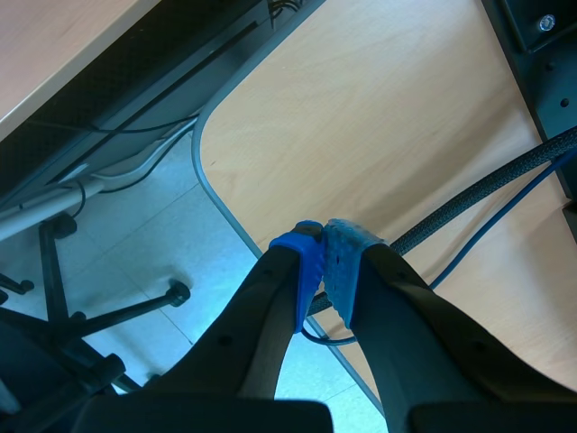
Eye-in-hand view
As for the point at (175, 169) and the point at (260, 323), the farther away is the point at (175, 169).
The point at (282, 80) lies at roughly 25.6 cm from the camera.
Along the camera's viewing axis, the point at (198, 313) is 117.5 cm out.
